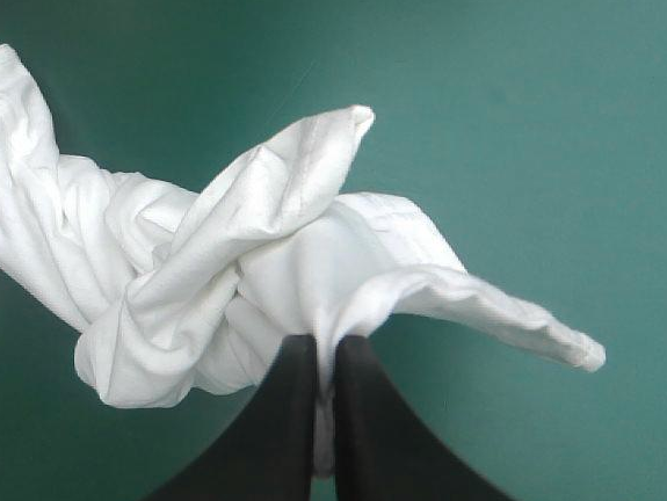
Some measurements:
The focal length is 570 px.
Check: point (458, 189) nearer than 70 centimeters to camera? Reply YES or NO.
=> YES
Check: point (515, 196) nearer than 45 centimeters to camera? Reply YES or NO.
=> YES
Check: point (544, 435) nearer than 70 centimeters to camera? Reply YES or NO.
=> YES
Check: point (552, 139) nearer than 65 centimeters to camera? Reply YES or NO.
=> YES
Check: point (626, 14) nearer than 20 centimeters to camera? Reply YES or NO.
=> NO
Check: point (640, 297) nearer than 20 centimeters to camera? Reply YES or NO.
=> NO
